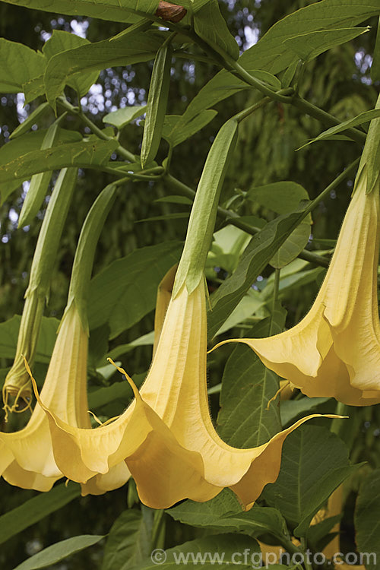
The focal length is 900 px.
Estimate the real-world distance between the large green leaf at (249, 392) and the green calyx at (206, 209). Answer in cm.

Looks like 16.6 cm.

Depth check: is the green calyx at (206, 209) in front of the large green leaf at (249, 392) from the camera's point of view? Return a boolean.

true

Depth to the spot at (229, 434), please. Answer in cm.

About 60.5 cm.

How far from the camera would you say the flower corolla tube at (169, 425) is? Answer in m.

Roughly 0.462 m.

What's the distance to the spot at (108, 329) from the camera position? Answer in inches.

Maybe 31.2 in.

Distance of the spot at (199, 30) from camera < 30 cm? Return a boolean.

false

